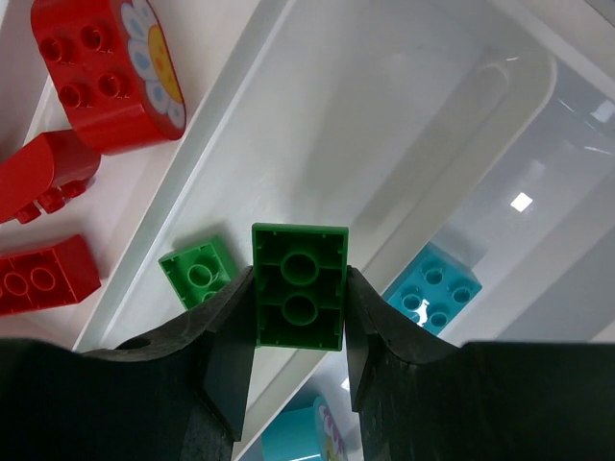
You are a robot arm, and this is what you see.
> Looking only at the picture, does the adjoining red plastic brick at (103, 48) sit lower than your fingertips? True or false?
False.
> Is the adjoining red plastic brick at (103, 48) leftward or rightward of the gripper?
Left, no doubt.
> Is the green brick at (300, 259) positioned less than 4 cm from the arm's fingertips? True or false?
true
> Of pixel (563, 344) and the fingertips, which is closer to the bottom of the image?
Pixel (563, 344) is closer to the bottom edge than the fingertips.
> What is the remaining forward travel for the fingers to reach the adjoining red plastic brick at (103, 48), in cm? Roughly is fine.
Around 5 cm forward.
